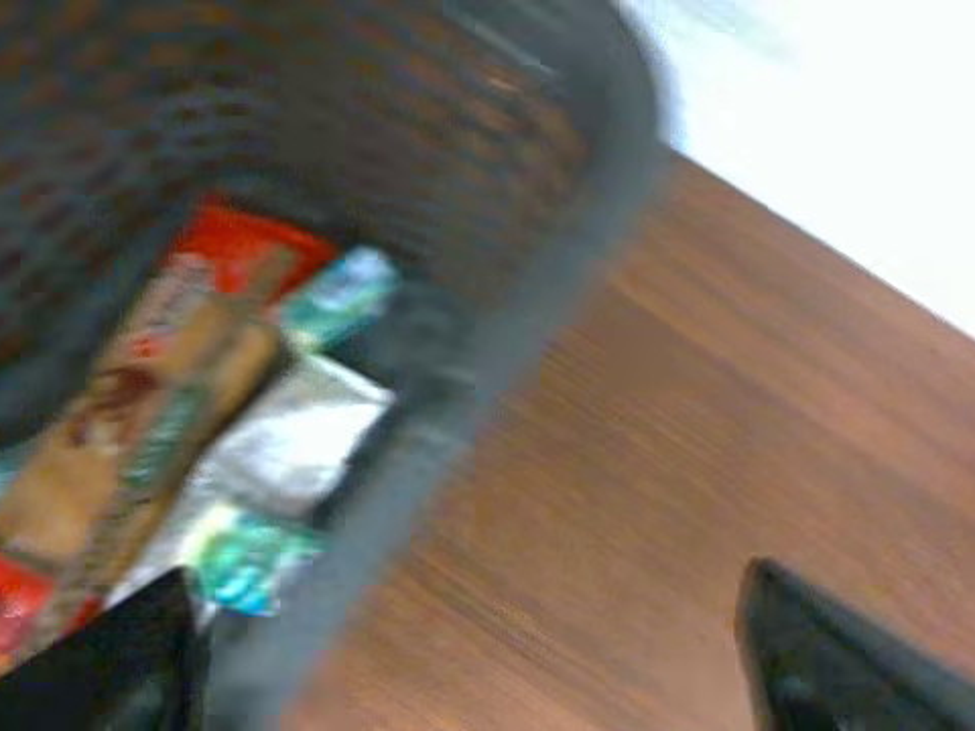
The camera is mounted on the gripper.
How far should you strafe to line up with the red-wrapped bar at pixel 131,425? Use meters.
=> 0.198 m left
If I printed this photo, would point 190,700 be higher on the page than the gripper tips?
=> no
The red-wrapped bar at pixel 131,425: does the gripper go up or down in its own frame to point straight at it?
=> down
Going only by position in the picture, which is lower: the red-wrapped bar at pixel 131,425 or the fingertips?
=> the fingertips
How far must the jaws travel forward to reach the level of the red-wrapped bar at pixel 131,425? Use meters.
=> 0.251 m
